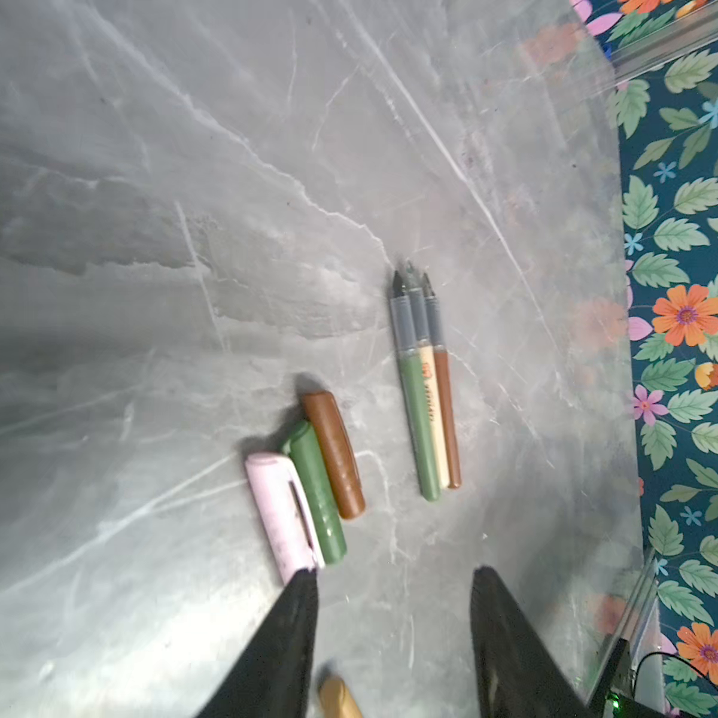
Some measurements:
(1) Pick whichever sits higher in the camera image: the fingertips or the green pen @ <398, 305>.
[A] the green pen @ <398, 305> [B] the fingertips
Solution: A
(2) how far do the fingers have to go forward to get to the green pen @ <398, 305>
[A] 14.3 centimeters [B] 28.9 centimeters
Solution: A
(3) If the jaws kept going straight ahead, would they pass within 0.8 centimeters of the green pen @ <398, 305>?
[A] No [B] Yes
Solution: A
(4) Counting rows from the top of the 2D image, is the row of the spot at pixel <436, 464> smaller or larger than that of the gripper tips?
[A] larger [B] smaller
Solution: B
